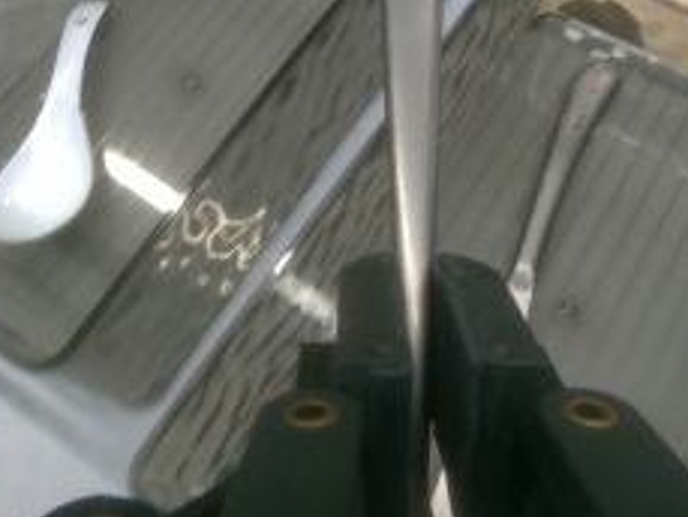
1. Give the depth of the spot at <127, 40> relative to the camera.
The camera is 308 mm from the spot at <127, 40>.
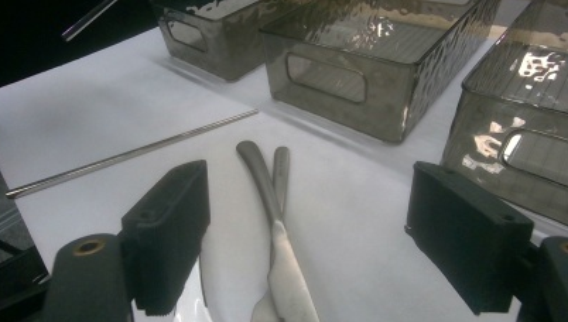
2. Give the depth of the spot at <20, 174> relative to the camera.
The camera is 293 mm from the spot at <20, 174>.
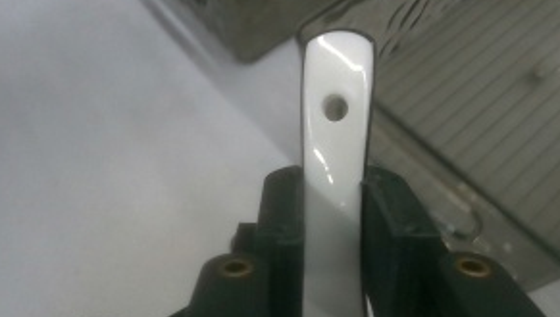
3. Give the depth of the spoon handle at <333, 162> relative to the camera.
The camera is 82 mm from the spoon handle at <333, 162>.
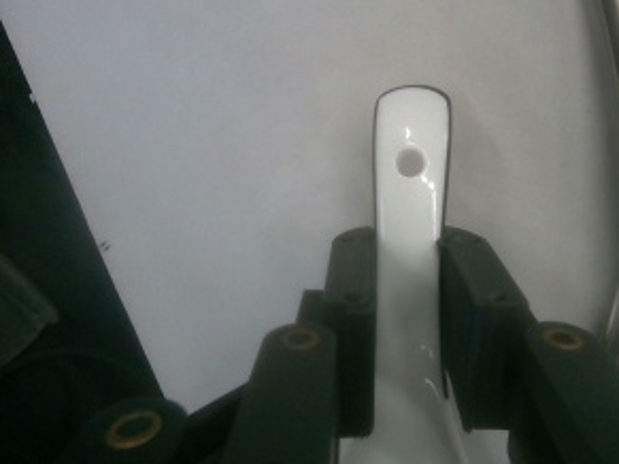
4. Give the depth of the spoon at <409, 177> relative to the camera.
The camera is 83 mm from the spoon at <409, 177>.
